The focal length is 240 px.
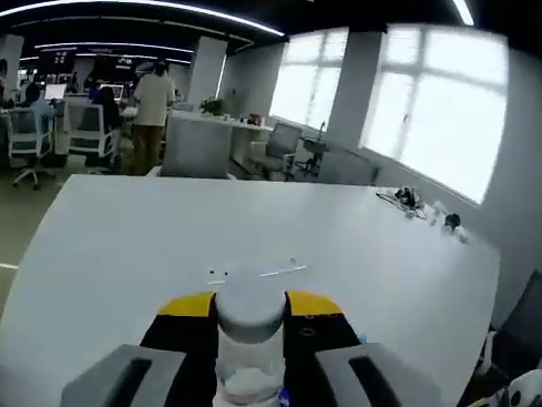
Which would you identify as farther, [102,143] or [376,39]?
[376,39]

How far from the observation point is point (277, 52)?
414.0 cm

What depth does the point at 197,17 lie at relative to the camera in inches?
135.09

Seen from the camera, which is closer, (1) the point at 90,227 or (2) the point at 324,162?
(1) the point at 90,227

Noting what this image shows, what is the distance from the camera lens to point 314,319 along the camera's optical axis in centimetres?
8.6

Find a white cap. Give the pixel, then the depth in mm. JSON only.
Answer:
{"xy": [249, 338], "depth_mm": 97}

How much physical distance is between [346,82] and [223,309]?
3.381 meters

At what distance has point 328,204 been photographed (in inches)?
43.39

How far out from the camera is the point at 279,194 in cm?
107.2

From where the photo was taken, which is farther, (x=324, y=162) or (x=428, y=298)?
(x=324, y=162)

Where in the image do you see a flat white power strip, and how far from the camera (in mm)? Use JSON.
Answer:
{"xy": [278, 268], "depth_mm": 592}

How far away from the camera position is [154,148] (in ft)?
7.951

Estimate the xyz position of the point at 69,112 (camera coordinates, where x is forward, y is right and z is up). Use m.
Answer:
(1.616, -2.086, 0.926)

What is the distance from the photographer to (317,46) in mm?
3254

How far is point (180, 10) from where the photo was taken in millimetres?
3065

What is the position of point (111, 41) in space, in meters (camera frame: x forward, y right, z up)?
(3.704, -3.862, 3.976)

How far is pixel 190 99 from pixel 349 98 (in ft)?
12.745

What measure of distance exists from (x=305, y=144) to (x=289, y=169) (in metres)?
0.447

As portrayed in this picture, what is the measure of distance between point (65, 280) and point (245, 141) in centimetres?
340.2
